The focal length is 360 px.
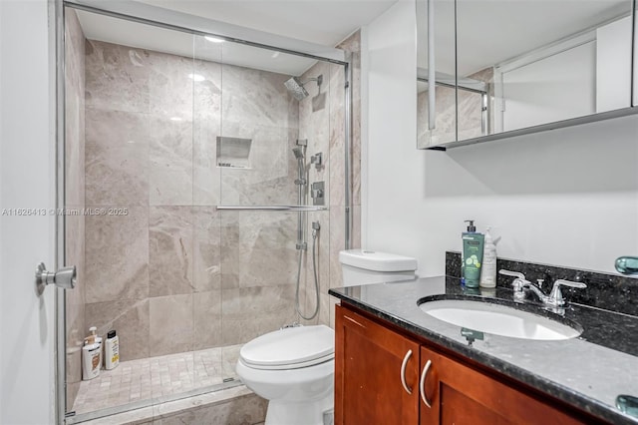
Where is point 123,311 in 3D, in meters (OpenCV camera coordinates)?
(-1.32, 0.67, 2.42)

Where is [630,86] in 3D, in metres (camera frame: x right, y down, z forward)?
(0.79, -0.32, 0.91)

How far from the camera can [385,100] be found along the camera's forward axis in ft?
6.63

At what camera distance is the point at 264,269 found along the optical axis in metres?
2.19

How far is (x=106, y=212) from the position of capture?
237 centimetres

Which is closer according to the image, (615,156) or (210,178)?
(615,156)

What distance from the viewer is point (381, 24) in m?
2.05

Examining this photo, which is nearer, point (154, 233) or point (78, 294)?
point (78, 294)

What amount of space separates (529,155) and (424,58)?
0.63 m

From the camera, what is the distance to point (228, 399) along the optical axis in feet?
6.20

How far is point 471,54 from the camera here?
1372 mm

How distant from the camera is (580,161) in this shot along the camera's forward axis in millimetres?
1109

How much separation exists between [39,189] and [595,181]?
4.99 ft

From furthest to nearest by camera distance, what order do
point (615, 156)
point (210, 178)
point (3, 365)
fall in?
point (210, 178), point (615, 156), point (3, 365)

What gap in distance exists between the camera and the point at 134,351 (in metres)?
2.44

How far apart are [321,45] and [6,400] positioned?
2166mm

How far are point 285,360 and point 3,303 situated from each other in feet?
3.72

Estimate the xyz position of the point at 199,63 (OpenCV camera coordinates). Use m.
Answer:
(-0.67, -0.84, 2.02)

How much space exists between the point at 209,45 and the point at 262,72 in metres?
0.31

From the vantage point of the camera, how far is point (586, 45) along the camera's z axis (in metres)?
1.03

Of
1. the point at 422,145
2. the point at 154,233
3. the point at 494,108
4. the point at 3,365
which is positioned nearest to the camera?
the point at 3,365

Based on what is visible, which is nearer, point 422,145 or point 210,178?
point 422,145

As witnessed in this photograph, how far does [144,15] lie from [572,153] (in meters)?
1.98
